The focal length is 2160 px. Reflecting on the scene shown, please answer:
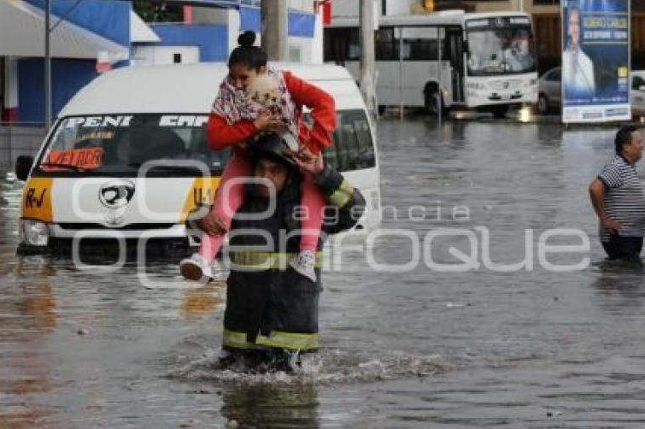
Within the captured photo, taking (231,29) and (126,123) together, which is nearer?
(126,123)

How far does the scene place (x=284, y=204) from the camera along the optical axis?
1148 cm

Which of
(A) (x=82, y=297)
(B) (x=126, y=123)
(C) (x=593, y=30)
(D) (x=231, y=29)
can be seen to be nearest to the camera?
(A) (x=82, y=297)

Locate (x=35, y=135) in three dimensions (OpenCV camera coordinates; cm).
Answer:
(-452, -124, 3405)

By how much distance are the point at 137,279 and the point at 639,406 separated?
7404 millimetres

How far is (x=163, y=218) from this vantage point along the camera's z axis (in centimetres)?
1806

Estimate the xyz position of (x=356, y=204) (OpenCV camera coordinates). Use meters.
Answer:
(0.18, -0.05, 11.59)

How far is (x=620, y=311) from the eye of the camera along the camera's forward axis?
1512 cm

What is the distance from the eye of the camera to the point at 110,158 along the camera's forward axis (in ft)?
60.9

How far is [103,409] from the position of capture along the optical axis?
10523 millimetres

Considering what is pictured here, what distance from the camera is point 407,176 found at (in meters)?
33.8

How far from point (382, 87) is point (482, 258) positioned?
50504 millimetres

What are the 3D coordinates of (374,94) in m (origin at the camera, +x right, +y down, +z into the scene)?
(1.38, -3.17, 57.14)

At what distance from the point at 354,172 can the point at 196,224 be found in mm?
8254

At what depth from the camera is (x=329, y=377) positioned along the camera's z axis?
11.6 metres

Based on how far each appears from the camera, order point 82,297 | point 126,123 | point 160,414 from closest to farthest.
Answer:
point 160,414, point 82,297, point 126,123

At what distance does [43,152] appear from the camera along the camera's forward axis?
18.7 m

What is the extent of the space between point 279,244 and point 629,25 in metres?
47.5

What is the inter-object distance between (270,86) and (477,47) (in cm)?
5454

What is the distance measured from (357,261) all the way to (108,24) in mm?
19364

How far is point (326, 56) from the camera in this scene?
72648 millimetres

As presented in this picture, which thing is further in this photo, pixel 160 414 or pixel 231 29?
pixel 231 29
